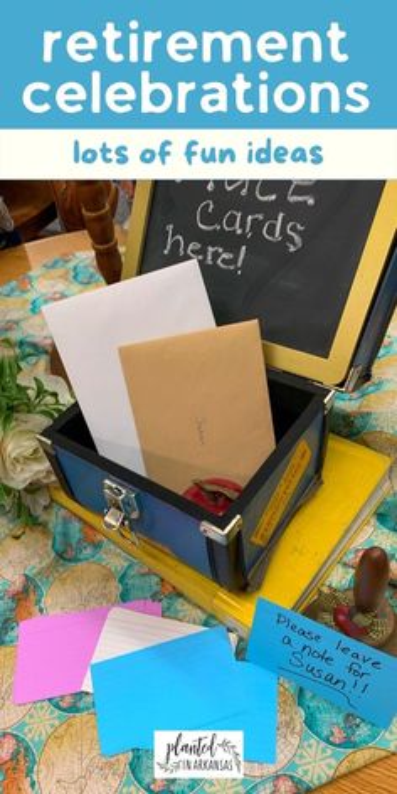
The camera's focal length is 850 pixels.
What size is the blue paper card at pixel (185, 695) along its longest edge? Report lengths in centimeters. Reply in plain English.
Roughly 12.3 centimetres.
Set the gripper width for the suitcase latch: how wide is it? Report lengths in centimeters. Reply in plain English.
2.3 centimetres
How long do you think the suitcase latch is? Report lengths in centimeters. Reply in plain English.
close to 4.3 centimetres
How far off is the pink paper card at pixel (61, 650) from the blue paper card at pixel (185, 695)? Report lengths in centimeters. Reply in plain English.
9.8 centimetres
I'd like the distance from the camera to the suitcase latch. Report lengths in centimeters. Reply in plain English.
Its depth is about 59.9 centimetres.
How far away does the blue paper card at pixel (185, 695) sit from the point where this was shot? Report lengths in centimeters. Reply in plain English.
Roughly 57.6 centimetres from the viewpoint.
